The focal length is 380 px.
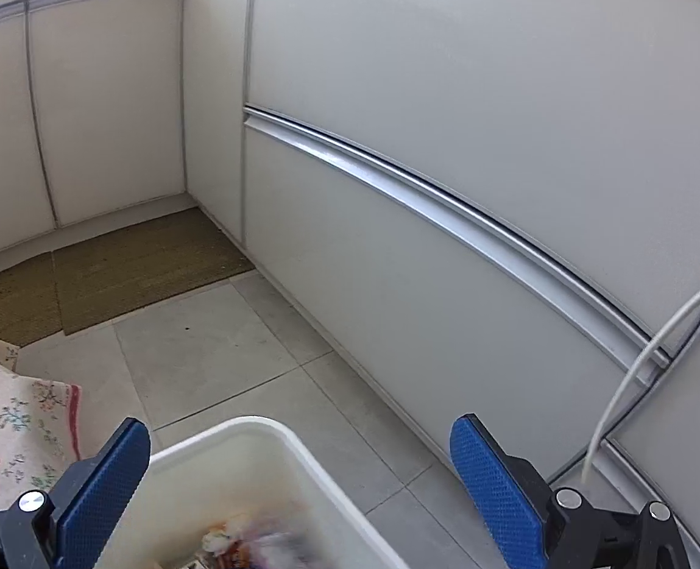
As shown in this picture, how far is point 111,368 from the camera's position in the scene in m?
0.60

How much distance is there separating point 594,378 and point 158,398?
646mm

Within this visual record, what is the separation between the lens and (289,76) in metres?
0.51

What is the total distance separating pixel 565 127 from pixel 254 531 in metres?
0.53

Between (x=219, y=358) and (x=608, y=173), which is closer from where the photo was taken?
(x=608, y=173)

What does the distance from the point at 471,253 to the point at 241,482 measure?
0.33m

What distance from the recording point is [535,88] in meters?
0.26

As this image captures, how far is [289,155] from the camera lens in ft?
1.88

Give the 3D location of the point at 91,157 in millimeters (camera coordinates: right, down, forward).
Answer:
(-660, -355, 775)

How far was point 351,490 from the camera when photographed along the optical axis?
51.3 centimetres

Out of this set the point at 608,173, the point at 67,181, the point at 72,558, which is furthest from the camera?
the point at 67,181

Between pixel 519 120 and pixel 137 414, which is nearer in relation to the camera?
pixel 519 120

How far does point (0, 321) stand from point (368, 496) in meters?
0.91

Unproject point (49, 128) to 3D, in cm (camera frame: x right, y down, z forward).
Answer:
(-71.5, -41.5, 64.7)

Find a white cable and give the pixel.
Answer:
[659,336]

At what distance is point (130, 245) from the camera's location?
0.91 meters

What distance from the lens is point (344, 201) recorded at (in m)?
0.51

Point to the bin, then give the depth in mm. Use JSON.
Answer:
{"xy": [247, 427], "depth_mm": 295}

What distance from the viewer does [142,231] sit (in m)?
0.97
